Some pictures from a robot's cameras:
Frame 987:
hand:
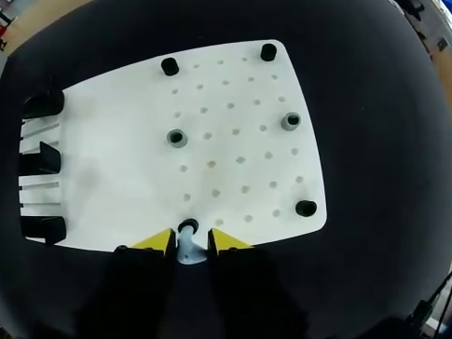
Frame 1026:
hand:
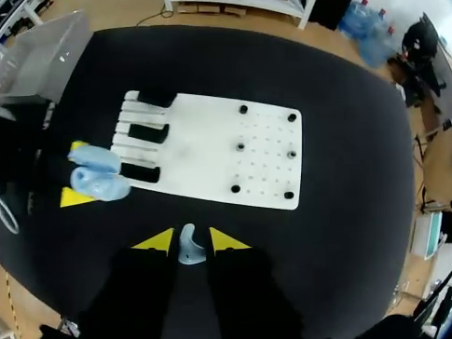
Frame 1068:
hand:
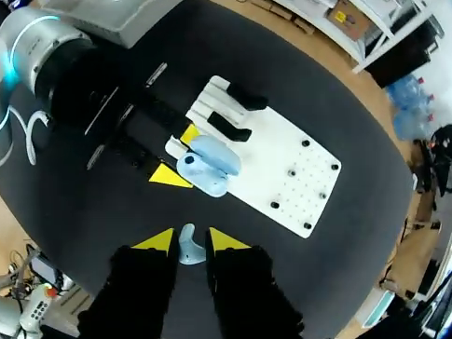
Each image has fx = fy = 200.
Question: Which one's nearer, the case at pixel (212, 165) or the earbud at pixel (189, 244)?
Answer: The earbud

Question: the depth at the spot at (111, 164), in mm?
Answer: 285 millimetres

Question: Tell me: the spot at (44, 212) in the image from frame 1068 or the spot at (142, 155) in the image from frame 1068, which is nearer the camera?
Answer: The spot at (142, 155) in the image from frame 1068

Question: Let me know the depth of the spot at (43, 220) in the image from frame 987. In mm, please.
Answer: 104 millimetres

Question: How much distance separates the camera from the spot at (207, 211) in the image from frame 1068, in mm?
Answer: 308 millimetres

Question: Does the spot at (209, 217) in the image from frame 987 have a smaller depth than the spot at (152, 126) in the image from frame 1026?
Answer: Yes

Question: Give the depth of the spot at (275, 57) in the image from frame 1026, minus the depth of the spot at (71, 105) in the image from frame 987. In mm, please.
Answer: 189 millimetres

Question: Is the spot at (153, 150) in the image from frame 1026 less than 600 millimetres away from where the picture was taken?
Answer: Yes

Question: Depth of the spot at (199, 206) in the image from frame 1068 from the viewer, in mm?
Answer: 306 millimetres

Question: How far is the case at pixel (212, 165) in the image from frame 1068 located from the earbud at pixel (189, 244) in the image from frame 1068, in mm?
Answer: 79 millimetres

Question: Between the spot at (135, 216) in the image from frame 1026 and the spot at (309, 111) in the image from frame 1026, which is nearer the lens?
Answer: The spot at (135, 216) in the image from frame 1026

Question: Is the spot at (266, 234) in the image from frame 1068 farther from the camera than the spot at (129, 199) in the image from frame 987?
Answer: Yes

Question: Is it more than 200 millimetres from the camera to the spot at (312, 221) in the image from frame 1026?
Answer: Yes

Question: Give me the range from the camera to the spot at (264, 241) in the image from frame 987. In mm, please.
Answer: 129 millimetres

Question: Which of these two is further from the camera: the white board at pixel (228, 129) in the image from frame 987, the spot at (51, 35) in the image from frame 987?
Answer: The spot at (51, 35) in the image from frame 987

